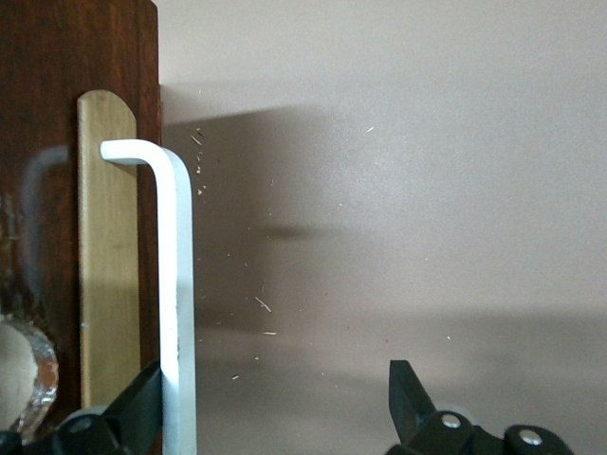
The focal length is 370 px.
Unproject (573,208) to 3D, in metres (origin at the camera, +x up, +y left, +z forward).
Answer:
(0.014, -0.163, 0.223)

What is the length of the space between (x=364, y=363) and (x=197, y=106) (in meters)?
0.24

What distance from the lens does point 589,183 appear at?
220 mm

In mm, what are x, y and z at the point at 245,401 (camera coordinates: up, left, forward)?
(-134, 48, 289)

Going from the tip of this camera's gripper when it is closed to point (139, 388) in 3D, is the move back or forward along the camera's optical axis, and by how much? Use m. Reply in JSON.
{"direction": "back", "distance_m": 0.040}

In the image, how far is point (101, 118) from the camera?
0.15 metres

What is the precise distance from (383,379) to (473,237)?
11.6 centimetres

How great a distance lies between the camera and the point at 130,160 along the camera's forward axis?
152 mm

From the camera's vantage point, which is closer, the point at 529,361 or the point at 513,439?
the point at 513,439

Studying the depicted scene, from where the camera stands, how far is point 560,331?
0.23m

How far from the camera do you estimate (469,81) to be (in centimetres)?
23.9

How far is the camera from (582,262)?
221 millimetres

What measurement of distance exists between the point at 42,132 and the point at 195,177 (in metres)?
0.17

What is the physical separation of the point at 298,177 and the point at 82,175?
0.15 m

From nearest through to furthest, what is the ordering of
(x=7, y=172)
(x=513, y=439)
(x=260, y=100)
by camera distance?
(x=513, y=439) < (x=7, y=172) < (x=260, y=100)

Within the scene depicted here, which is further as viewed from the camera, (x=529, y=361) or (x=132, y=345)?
(x=529, y=361)

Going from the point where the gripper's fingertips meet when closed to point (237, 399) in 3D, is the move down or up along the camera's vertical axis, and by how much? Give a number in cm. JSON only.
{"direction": "down", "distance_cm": 7.1}

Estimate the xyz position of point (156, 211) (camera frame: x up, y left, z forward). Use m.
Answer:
(0.010, 0.075, 0.183)

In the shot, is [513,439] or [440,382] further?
[440,382]

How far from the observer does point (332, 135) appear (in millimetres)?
267

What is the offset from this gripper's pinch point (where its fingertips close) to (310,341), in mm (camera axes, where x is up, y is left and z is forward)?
(-20, -13, 109)

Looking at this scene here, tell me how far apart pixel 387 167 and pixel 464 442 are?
0.19m

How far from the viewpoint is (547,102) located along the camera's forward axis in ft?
0.74

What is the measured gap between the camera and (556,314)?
22.6 centimetres

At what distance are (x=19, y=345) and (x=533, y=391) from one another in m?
0.27

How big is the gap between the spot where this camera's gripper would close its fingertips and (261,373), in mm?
132

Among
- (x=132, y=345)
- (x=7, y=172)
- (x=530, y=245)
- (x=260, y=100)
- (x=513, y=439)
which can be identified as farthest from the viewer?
(x=260, y=100)
